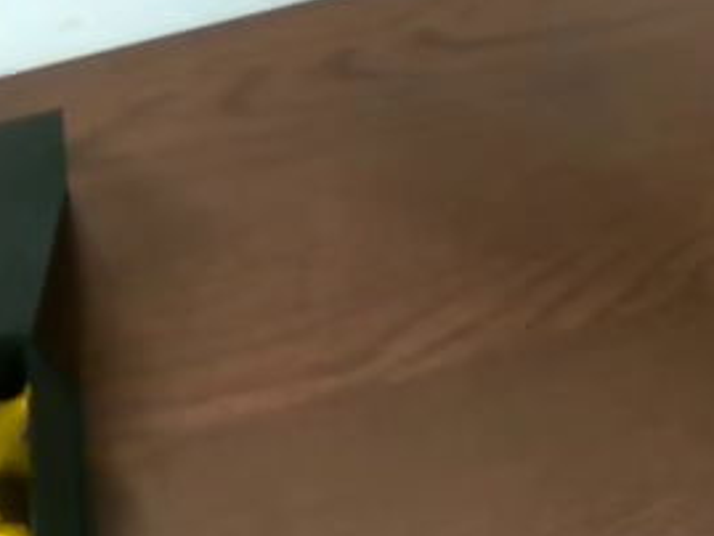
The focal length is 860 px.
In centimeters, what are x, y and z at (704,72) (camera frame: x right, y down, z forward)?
(27.1, -15.2, 66.3)

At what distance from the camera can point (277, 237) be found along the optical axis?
0.621m

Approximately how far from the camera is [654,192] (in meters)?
0.615

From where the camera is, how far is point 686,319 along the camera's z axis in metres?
0.568

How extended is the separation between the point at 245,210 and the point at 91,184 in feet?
0.412

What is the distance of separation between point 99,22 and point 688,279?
506 mm

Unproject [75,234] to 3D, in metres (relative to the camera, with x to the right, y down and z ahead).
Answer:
(-0.208, -0.025, 0.635)

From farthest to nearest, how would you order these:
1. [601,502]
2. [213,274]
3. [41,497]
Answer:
1. [213,274]
2. [601,502]
3. [41,497]

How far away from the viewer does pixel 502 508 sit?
1.709 ft

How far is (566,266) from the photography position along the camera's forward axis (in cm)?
59.2

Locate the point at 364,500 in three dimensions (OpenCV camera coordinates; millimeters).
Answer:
(5, 139, 529)

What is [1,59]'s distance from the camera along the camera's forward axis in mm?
719

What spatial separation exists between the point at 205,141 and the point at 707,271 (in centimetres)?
37.8

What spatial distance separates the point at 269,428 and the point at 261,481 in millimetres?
33

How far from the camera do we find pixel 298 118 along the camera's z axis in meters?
0.671

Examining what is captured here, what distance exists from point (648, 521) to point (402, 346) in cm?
18.0

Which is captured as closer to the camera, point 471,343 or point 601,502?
point 601,502

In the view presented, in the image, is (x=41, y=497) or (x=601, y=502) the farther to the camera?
(x=601, y=502)

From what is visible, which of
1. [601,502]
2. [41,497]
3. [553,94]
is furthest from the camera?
[553,94]

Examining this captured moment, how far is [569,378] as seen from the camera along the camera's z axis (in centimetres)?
55.5

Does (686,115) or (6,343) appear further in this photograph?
(686,115)

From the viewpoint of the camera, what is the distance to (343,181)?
64.0cm

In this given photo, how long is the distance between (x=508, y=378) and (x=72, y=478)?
10.86 inches
